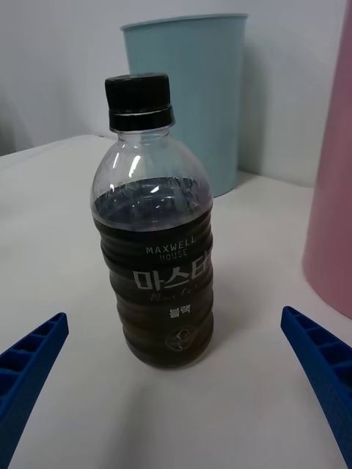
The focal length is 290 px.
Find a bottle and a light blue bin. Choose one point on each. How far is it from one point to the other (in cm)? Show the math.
Bottle: at (150, 207), depth ~ 13.8 cm
Light blue bin: at (203, 67), depth ~ 33.0 cm
Offset in the image plane ~ 18.7 cm
Depth offset = 33.0 - 13.8 = 19.2 cm
Distance = sqrt(offset in the image plane**2 + depth offset**2) = sqrt(18.7**2 + 19.2**2) = 26.8 cm
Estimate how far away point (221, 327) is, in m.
0.233
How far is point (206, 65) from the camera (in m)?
0.330
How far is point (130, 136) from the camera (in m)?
0.135
